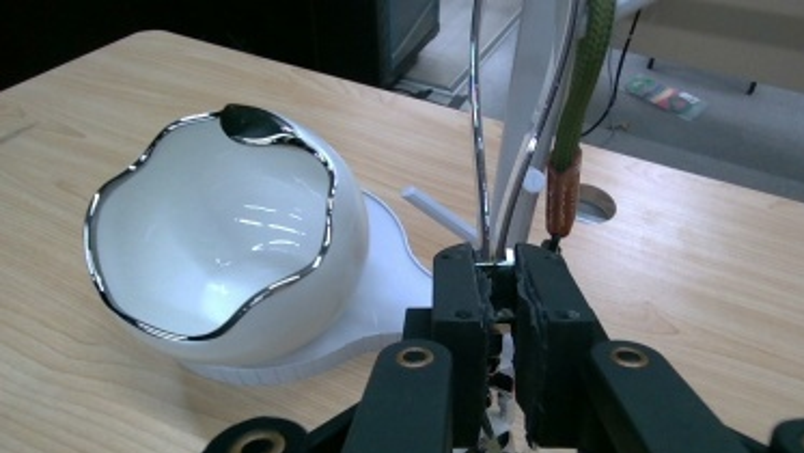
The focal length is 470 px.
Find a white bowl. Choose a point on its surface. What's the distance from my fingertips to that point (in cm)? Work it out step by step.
Where the fingertips would meet: pixel (493, 285), depth ≈ 11.2 cm
White bowl: pixel (227, 227), depth ≈ 28.2 cm
Forward = object depth − fingertip depth = 28.2 − 11.2 = 17.0 cm
Right of the fingertips ≈ -14.7 cm
Down from the fingertips ≈ -2.5 cm
Total distance = √(forward² + right² + down²) = √(17.0² + (-14.7)² + (-2.5)²) = 22.6 cm
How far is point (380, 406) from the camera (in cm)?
6.1
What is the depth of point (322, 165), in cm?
23.1
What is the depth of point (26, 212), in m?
0.341
